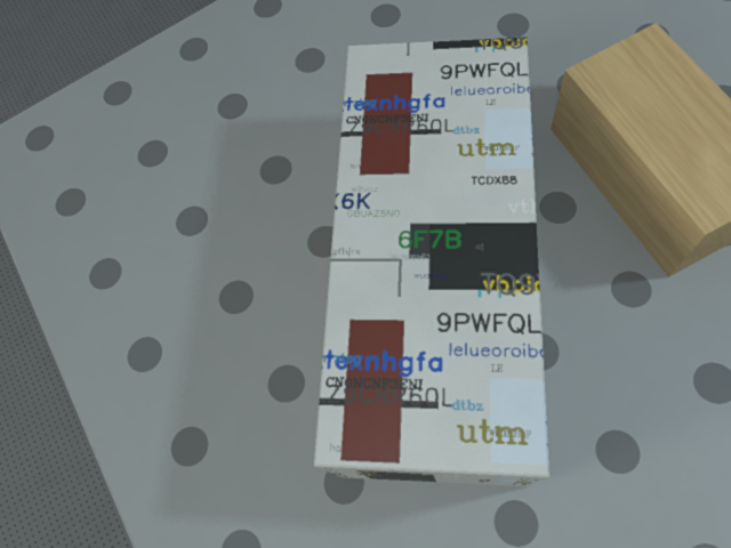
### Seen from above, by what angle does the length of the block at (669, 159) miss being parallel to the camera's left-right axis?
around 63°

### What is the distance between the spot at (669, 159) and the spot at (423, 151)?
around 11.1 cm

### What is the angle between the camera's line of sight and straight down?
around 23°

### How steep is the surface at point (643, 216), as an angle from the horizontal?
around 90°

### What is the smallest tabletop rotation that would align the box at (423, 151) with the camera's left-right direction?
around 87°

